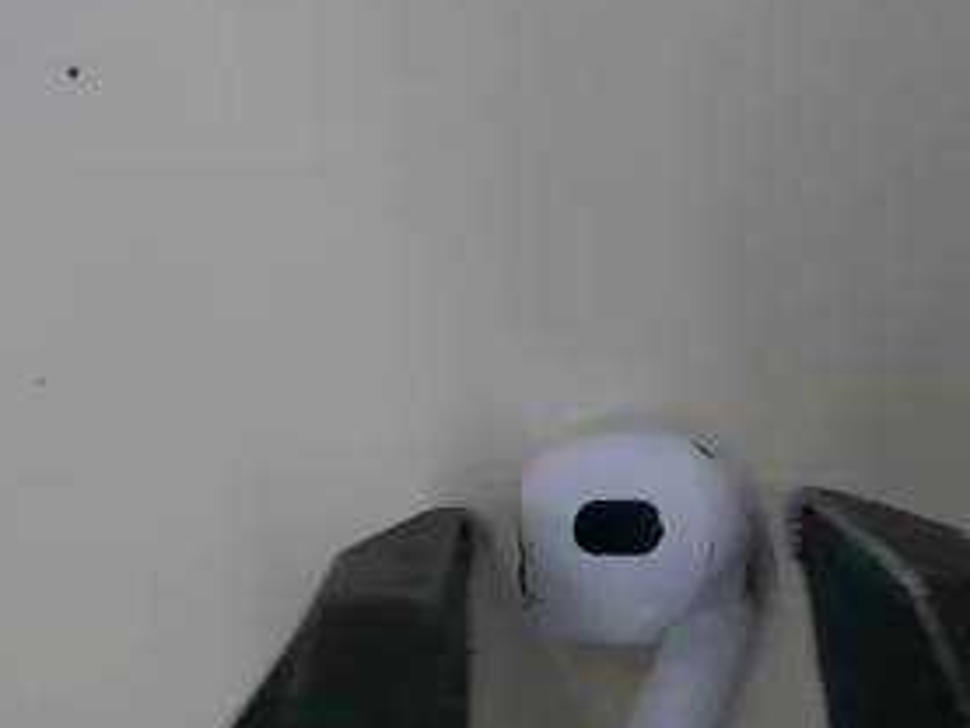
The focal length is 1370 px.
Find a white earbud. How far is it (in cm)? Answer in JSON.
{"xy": [635, 516], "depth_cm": 9.7}
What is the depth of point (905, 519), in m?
0.09
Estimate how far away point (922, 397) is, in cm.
10.0
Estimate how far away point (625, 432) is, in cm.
9.9
